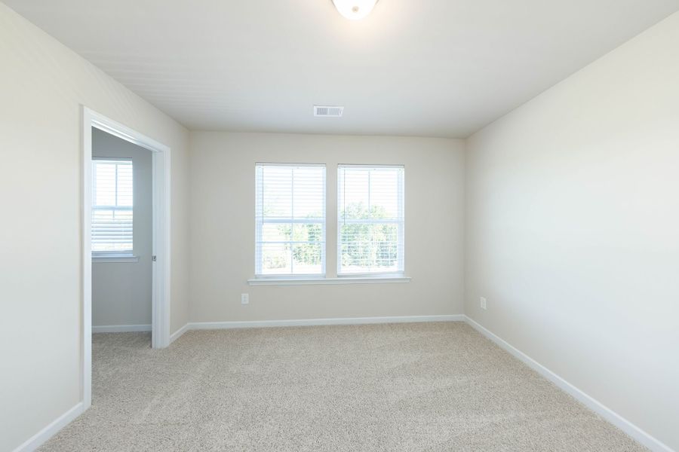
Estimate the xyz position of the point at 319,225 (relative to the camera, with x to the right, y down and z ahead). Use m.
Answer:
(-0.26, 0.00, 4.01)

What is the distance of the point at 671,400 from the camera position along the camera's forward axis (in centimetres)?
172

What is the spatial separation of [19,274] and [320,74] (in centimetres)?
226

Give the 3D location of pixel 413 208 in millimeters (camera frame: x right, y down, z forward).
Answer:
(978, -236, 4070)

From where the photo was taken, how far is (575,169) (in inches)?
92.7

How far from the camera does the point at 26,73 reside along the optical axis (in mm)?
1723

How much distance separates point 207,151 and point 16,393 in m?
2.85

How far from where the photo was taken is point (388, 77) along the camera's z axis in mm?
2385

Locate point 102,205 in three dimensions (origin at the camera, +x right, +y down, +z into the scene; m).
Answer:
(-2.84, -0.25, 3.67)

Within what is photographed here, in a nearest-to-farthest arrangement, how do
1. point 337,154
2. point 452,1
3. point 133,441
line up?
point 452,1, point 133,441, point 337,154

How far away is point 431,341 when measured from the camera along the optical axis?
341 cm

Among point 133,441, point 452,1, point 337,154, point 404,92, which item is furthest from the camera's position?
point 337,154

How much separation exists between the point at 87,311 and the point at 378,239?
3035mm

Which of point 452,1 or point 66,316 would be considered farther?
point 66,316

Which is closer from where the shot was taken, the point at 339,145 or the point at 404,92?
the point at 404,92

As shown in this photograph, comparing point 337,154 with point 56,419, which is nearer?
point 56,419

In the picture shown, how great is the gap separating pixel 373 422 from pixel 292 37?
2.53m

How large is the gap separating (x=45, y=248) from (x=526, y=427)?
3.21m

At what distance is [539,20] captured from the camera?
5.64 ft

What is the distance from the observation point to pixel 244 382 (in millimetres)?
2561

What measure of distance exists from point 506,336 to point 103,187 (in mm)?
4892

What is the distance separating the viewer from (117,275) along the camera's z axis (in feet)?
12.2

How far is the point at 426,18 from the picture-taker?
170cm
